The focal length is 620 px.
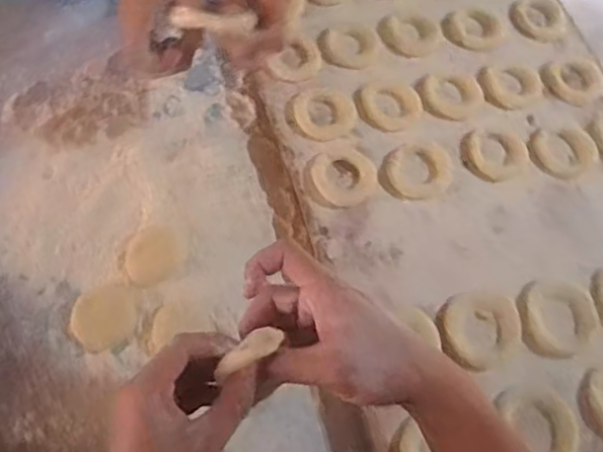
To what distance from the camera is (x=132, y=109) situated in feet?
2.110

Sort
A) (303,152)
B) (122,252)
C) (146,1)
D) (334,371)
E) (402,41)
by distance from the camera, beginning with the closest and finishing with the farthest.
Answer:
(334,371)
(146,1)
(122,252)
(303,152)
(402,41)

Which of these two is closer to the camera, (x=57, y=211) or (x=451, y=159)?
(x=57, y=211)

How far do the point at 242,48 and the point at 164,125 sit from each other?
16.8 centimetres

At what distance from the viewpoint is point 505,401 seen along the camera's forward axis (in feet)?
1.871

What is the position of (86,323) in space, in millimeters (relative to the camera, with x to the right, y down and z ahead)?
(-192, 84, 551)

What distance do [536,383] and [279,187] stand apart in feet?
0.934

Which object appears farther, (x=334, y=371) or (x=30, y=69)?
(x=30, y=69)

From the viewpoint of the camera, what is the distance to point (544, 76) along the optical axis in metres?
0.735

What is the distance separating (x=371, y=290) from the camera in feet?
1.946

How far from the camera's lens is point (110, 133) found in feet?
2.051

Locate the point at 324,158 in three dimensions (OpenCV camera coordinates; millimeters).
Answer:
(22, -71, 627)

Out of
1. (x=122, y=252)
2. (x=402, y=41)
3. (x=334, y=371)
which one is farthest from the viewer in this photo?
(x=402, y=41)

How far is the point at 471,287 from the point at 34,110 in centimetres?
46.9

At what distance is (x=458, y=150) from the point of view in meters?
0.668

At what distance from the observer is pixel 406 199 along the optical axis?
0.640m

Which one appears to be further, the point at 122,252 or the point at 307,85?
the point at 307,85

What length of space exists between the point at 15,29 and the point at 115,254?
290mm

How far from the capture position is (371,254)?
0.603m

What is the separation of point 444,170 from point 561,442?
25.5 centimetres

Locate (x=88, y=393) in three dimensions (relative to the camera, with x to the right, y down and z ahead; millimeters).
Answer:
(-180, 138, 530)

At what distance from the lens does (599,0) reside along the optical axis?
2.212m

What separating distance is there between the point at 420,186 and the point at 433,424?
0.278m
